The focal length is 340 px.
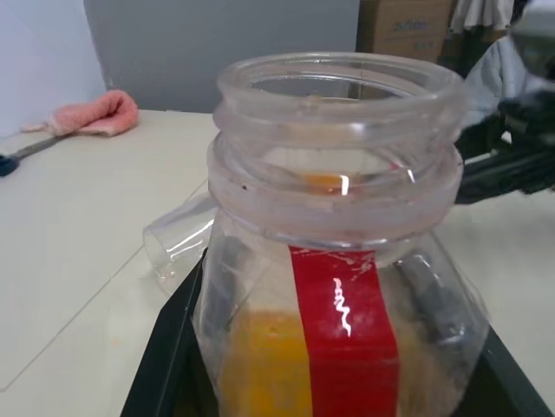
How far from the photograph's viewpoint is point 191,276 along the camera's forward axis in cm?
7.6

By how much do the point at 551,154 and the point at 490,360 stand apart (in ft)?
0.531

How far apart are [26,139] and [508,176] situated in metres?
0.643

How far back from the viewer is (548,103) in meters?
0.182

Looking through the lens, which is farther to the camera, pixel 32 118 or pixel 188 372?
pixel 32 118

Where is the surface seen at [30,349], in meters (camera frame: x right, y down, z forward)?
(-0.157, 0.090, 0.218)

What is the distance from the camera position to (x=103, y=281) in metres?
0.269

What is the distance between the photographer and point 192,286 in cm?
7.4

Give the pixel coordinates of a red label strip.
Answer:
(347, 340)

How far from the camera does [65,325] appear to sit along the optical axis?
0.234 metres

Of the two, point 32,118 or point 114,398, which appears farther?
point 32,118

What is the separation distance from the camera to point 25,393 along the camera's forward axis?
0.639 ft

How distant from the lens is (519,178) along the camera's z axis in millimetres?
179

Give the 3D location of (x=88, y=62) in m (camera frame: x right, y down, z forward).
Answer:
(-0.379, -0.300, 0.687)

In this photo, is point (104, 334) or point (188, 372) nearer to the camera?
point (188, 372)

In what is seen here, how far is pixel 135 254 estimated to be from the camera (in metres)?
0.297

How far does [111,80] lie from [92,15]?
0.400 feet
